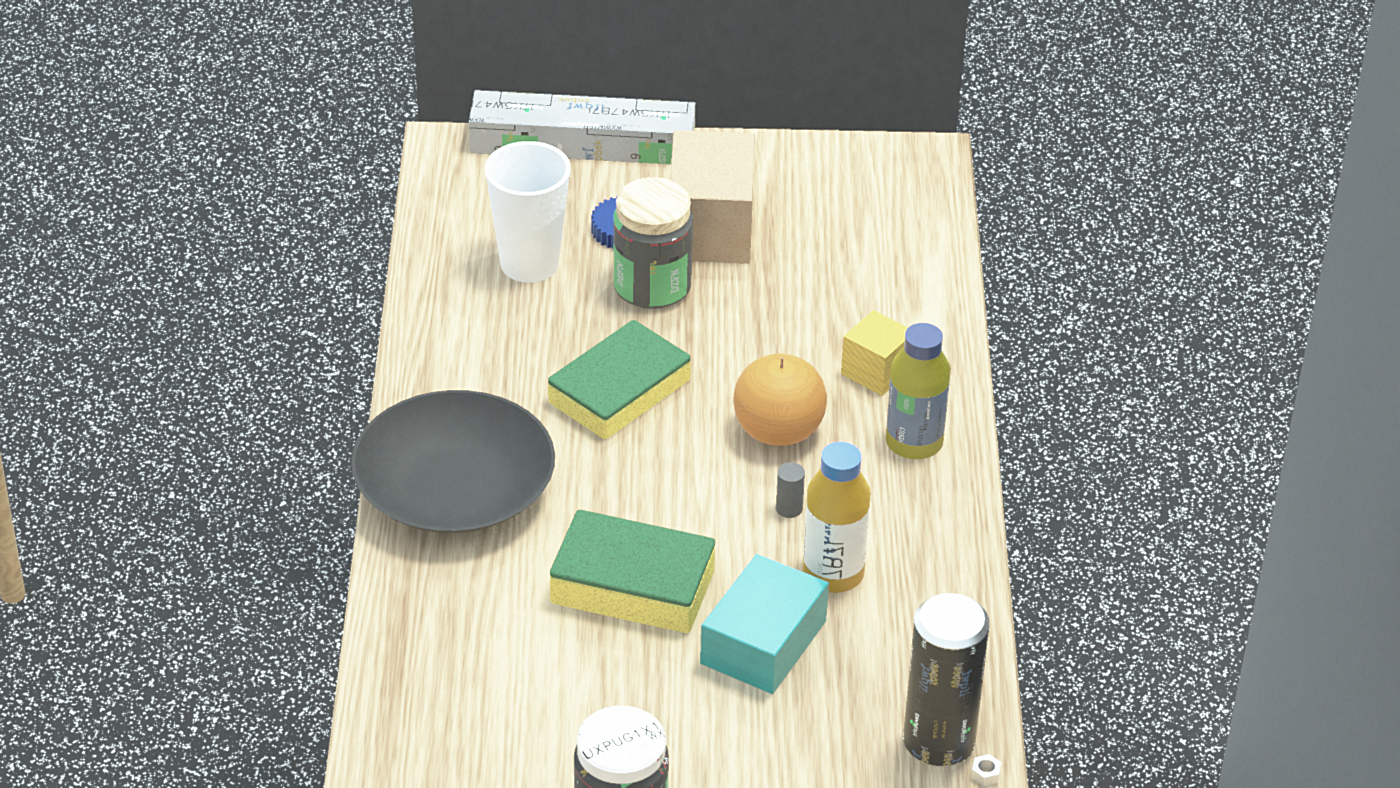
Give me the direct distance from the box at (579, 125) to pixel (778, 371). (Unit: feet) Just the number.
1.3
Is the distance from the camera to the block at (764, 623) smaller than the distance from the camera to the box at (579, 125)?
yes
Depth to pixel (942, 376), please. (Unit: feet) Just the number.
8.2
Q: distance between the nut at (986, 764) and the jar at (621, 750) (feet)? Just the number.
1.0
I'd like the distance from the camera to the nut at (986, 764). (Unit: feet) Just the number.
7.6
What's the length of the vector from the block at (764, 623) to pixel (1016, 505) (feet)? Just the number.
4.9
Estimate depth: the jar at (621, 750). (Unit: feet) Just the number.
7.1
